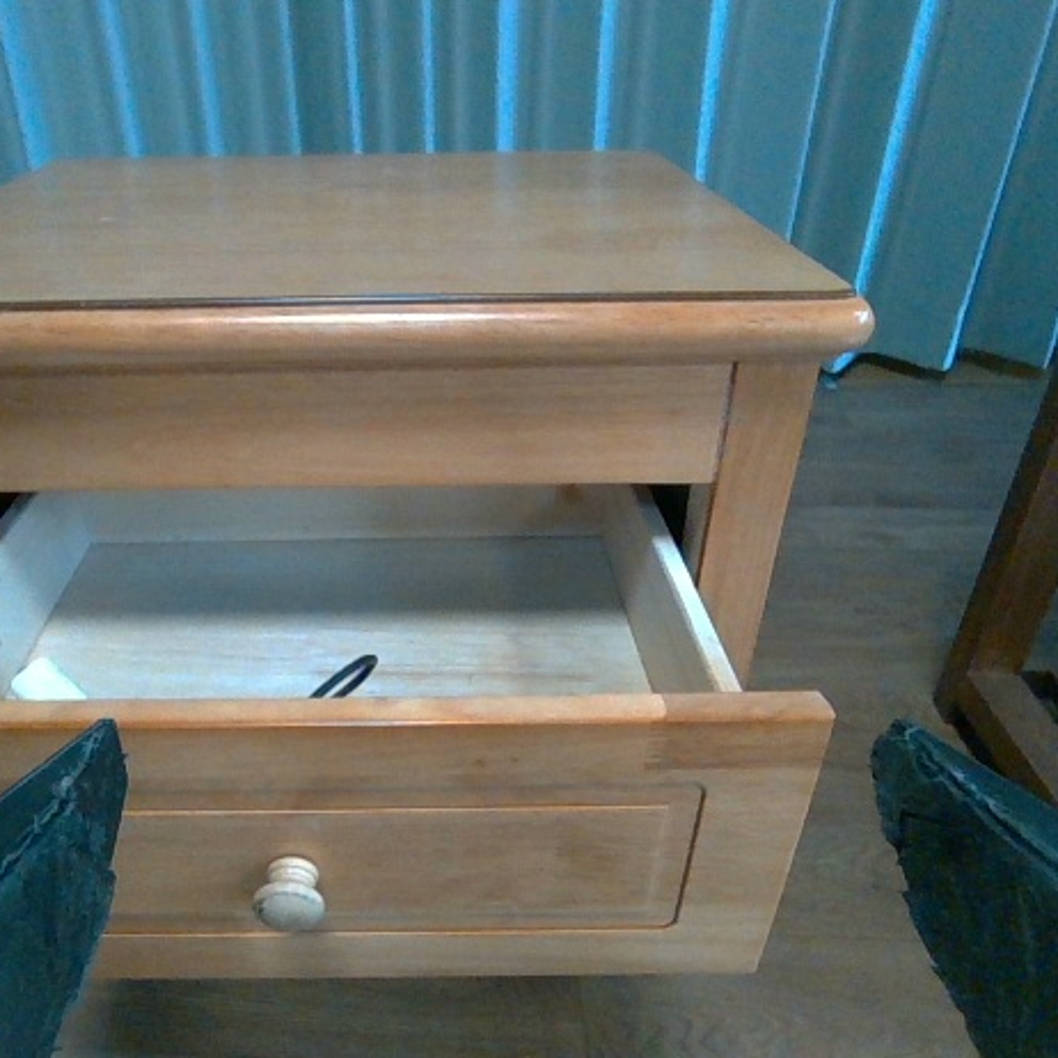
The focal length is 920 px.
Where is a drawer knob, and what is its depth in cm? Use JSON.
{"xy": [287, 903], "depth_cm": 32.3}
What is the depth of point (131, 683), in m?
0.476
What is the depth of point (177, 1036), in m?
0.616
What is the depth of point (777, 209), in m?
1.541
